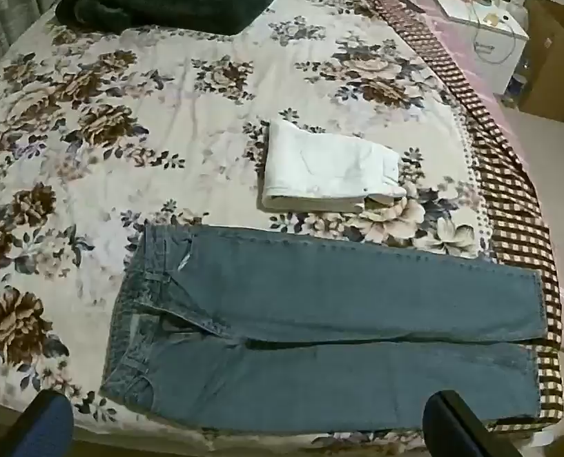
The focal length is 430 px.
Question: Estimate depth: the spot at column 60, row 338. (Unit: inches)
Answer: 28.0 in

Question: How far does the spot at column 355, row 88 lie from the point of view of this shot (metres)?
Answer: 1.154 m

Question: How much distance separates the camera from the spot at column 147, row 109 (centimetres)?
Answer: 105.6 cm

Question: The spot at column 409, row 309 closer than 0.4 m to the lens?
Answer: nope

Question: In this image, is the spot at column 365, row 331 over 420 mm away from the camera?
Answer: yep

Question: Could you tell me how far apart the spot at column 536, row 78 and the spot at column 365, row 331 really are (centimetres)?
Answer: 185.2 cm

